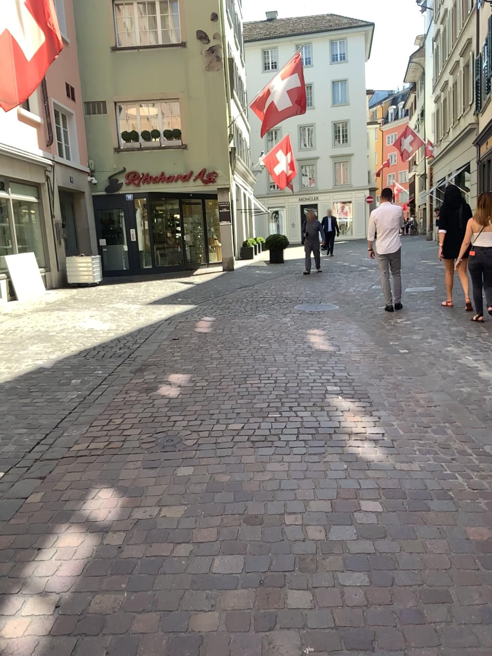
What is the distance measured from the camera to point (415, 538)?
2.31 meters

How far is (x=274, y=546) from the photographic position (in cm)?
230

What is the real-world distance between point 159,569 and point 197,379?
273 cm

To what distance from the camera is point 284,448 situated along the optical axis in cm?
329

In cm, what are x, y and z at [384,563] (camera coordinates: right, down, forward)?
(54, 93, 215)

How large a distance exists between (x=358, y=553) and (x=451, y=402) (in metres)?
2.11

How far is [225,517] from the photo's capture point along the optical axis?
8.33ft

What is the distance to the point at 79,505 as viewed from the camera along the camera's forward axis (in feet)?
9.06

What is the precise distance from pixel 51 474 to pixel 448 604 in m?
2.21

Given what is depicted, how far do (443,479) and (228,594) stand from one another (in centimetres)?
137

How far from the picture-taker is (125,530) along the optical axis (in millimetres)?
2486

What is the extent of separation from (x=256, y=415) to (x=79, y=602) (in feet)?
6.63

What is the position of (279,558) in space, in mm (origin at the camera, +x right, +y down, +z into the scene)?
(130, 935, 2207)

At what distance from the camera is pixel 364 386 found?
4434 mm

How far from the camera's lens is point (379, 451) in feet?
10.5

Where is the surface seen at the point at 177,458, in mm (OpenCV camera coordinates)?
(-414, 781, 3234)

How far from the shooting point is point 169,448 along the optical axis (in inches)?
134
